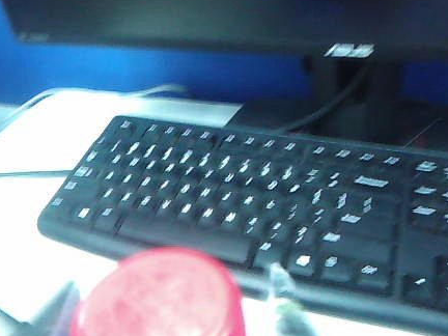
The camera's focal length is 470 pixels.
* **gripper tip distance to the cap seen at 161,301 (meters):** 0.014
